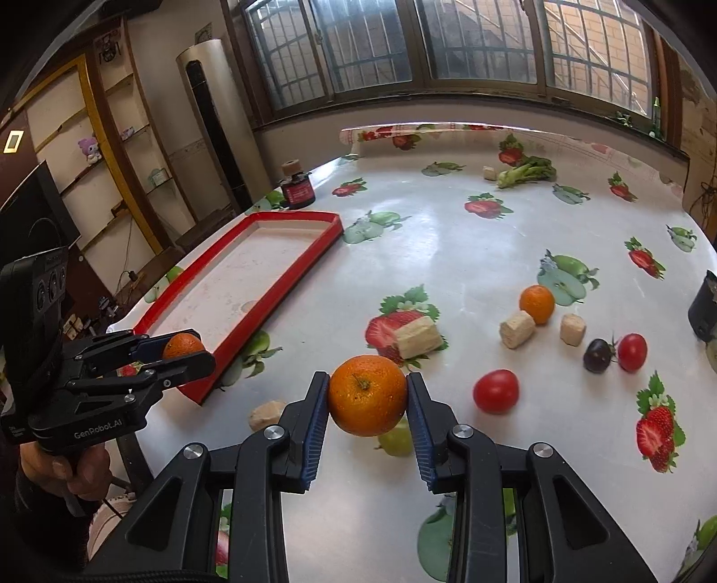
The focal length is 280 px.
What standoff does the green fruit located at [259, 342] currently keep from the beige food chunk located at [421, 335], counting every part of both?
13.3 centimeters
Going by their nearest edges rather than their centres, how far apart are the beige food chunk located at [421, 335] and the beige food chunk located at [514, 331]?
5.1 centimeters
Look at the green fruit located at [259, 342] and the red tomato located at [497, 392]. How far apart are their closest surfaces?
19.7 centimeters
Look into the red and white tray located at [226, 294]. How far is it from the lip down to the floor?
2.7 centimeters
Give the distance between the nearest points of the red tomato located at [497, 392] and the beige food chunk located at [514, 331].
3.6 centimeters
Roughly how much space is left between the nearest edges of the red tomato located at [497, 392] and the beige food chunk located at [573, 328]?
7.5 centimeters
